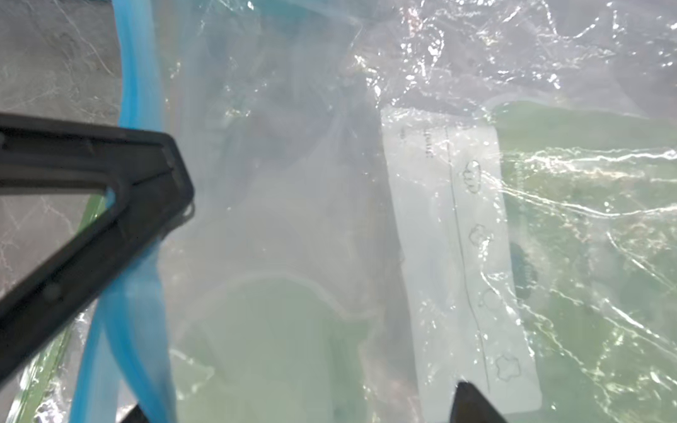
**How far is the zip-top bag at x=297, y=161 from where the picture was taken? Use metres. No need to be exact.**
0.24m.

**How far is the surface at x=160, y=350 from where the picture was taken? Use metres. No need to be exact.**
0.09m.

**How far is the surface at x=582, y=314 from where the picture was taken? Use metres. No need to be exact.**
0.23m.

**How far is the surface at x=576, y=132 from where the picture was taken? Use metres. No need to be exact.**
0.25m.

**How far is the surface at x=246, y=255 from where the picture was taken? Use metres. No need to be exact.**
0.23m.

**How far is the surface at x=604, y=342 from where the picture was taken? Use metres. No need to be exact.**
0.23m.

